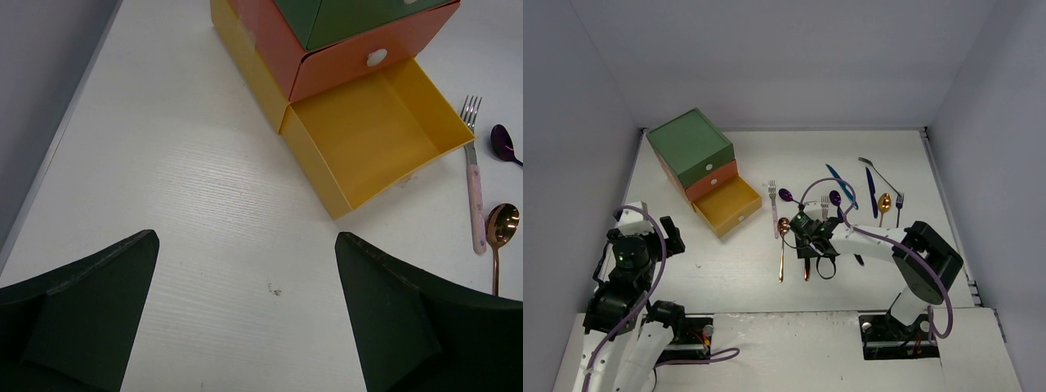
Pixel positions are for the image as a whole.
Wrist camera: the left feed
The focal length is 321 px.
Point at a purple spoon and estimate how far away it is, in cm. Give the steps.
Position in the image: (506, 143)
Edges: (493, 153), (512, 144)
Size in pixels = √((512 - 493)² + (153 - 144)²) = 21 px
Real size ≈ 2.6 cm
Distance from the camera = focal length × real size / size in pixels = 321 × 2.6 / 21 = 39.7 cm
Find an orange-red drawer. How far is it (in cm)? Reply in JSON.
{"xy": [343, 66], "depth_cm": 31.0}
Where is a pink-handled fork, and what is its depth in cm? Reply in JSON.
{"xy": [474, 197], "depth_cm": 39.6}
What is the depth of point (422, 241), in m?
0.381
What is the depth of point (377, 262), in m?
0.102
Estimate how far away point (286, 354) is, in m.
0.330
